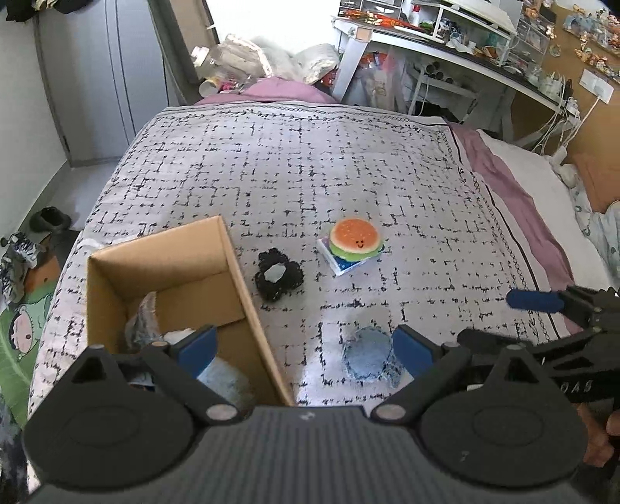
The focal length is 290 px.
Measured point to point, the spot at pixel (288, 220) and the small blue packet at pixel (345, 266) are 0.115 m apart.
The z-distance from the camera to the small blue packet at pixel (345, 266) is 0.342 m.
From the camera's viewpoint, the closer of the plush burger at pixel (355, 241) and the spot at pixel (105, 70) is the plush burger at pixel (355, 241).
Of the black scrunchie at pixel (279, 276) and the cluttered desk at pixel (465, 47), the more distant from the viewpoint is the cluttered desk.
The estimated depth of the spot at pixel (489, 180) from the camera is 0.549 m.
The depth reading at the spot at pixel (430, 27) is 0.736 m.
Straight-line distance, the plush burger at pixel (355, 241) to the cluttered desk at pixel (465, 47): 0.894 m.
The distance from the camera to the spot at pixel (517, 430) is 0.043 m.
